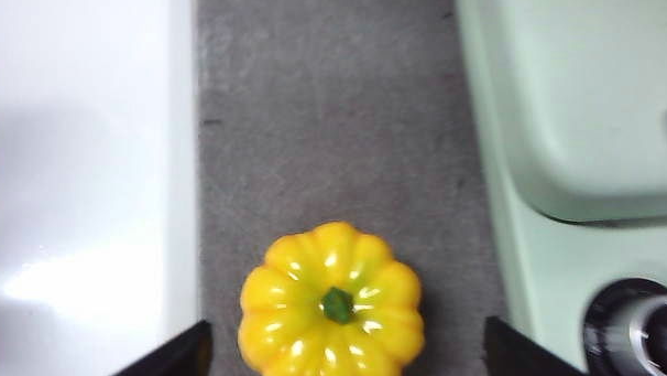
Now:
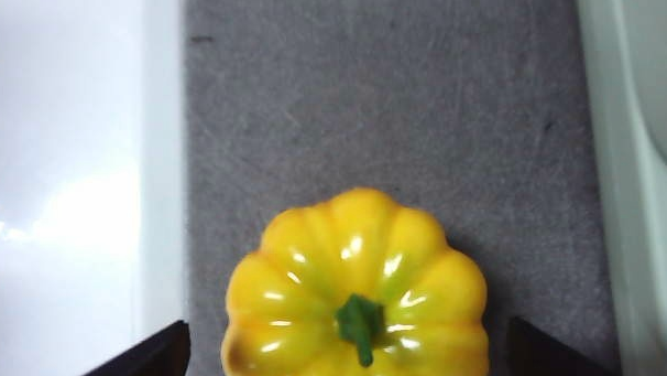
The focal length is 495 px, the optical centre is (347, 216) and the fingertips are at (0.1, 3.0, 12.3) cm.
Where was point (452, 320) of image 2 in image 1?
[399, 304]
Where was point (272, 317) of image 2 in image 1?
[278, 302]
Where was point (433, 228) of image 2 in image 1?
[383, 246]
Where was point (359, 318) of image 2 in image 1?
[338, 299]
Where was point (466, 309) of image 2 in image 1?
[407, 298]
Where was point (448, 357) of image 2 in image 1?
[397, 329]
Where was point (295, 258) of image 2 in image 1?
[292, 264]
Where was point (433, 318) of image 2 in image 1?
[386, 302]
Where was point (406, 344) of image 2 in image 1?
[369, 319]
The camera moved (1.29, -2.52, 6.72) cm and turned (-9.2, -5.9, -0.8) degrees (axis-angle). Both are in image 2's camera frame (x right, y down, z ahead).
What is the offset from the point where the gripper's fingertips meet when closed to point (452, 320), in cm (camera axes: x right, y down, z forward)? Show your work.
In image 1: (399, 304)
Lens distortion: small
Without the rotation = (399, 304) rotated by (9.2, 5.9, 0.8) degrees = (449, 225)
Parallax in y = 225 - 320 = -95 px
Pixels from centre = 225 - 216 = 9 px
Depth = (focal length × move down - pixels from centre × move ahead) / parallax = (495 × (-2.52) - 9 × 6.72) / (-95) = (-1247.4 - 60.48) / (-95) = -1307.88 / (-95) = 13.8 cm
Right of the camera = (x - centre x) × depth / focal length = (452 - 347) × 13.8 / 495 = 2.9 cm
Down from the camera = (y - centre y) × depth / focal length = (320 - 216) × 13.8 / 495 = 2.9 cm
From the fingertips = (right, down, depth) - fingertips = (2.9, 2.9, 13.8) - (0.1, 3.0, 12.3) = (2.8, -0.1, 1.5) cm
Between the fingers? maybe
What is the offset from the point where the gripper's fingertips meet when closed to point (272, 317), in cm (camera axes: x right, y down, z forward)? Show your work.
In image 1: (278, 302)
Lens distortion: small
Without the rotation = (278, 302) rotated by (9.2, 5.9, 0.8) degrees = (330, 221)
Parallax in y = 221 - 317 = -96 px
Pixels from centre = 221 - 216 = 5 px
Depth = (focal length × move down - pixels from centre × move ahead) / parallax = (495 × (-2.52) - 5 × 6.72) / (-96) = (-1247.4 - 33.6) / (-96) = -1281 / (-96) = 13.3 cm
Right of the camera = (x - centre x) × depth / focal length = (272 - 347) × 13.3 / 495 = -2.0 cm
Down from the camera = (y - centre y) × depth / focal length = (317 - 216) × 13.3 / 495 = 2.7 cm
From the fingertips = (right, down, depth) - fingertips = (-2.0, 2.7, 13.3) - (0.1, 3.0, 12.3) = (-2.1, -0.3, 1.0) cm
Between the fingers? maybe
